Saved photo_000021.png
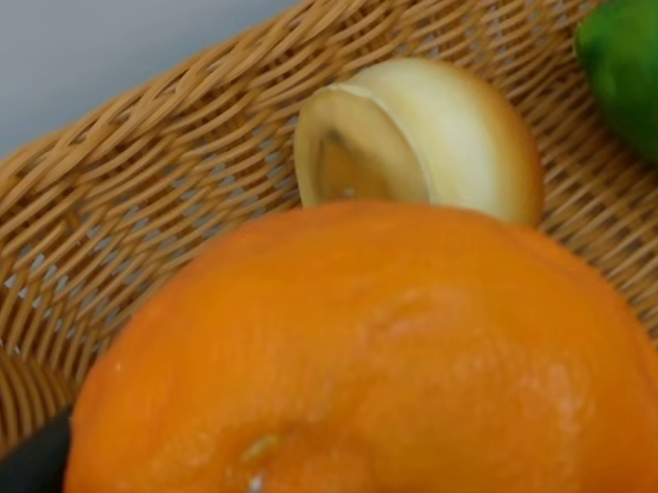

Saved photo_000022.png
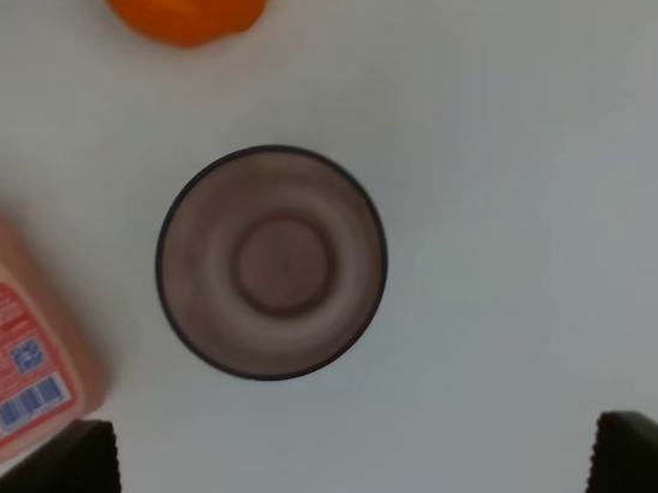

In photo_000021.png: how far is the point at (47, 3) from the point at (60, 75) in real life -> approximately 27 mm
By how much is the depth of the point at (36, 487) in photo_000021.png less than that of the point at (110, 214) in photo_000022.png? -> 220 mm
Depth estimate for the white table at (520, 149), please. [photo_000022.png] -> approximately 325 mm
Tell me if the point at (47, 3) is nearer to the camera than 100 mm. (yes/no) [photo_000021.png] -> no
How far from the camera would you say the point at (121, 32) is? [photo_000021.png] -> approximately 289 mm
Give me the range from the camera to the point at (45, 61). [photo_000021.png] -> approximately 282 mm
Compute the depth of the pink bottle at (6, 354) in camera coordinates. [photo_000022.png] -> approximately 282 mm
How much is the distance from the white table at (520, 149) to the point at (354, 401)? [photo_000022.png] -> approximately 133 mm
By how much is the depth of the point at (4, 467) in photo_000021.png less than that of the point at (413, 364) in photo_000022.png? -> 223 mm
